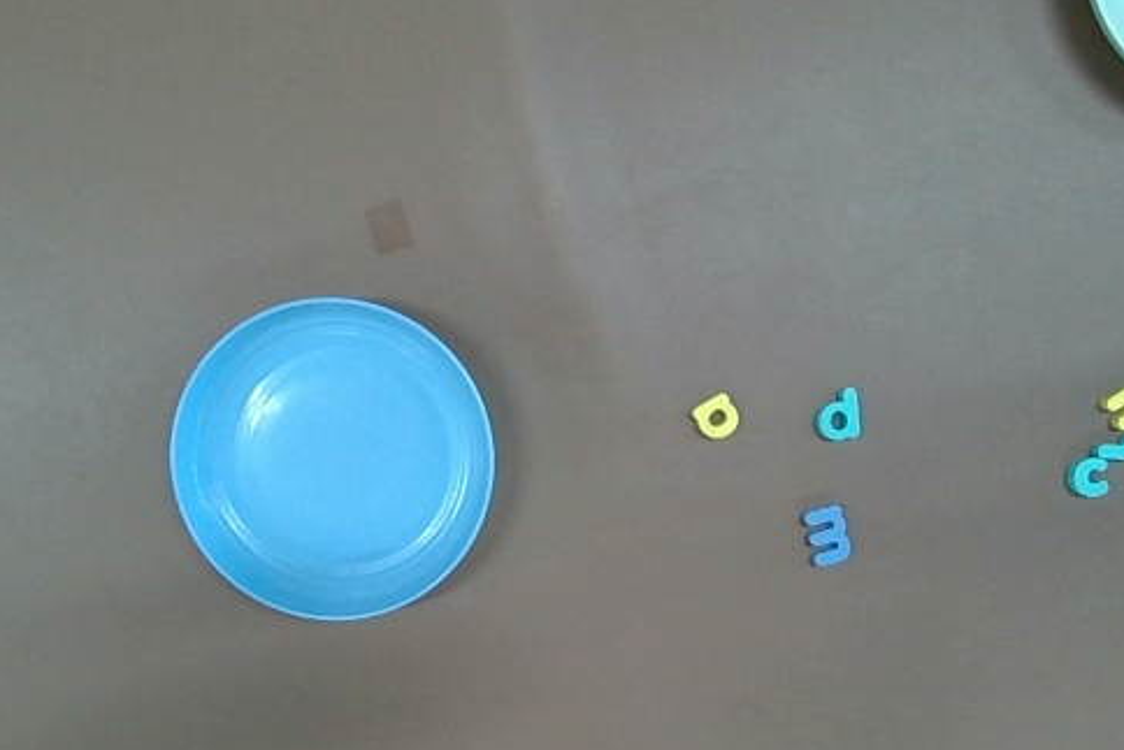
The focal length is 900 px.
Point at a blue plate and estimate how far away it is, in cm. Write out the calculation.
Location: (330, 430)
Edge pixels: (173, 458), (493, 458)
Span in the image = 493 - 173 = 320 px
Actual span ~ 19.6 cm
Depth = focal length * actual span / span in the image = 900 * 19.6 / 320 = 55.1 cm
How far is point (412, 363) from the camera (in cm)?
55.8
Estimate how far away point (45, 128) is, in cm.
55.3
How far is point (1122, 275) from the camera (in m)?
0.552
